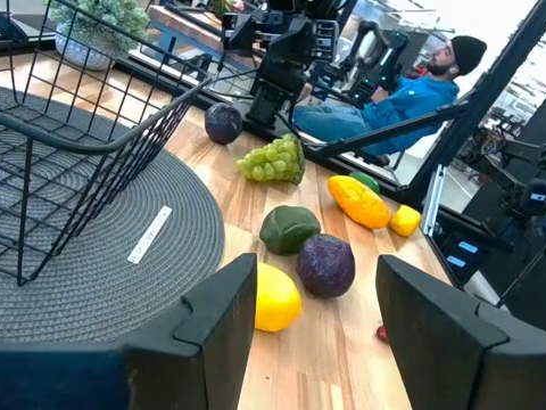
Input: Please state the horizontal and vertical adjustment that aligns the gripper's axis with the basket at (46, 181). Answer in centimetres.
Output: Left 23.2 centimetres; down 3.5 centimetres.
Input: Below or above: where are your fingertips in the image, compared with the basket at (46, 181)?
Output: Below.
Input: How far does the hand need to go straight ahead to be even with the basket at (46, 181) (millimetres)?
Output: About 221 millimetres.
